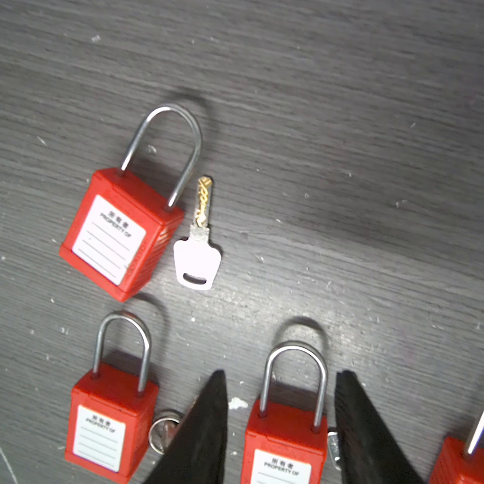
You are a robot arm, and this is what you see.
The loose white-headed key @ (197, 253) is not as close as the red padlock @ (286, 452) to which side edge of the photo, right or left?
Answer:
Right.
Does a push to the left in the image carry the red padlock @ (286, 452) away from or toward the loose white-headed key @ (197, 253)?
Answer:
Toward.
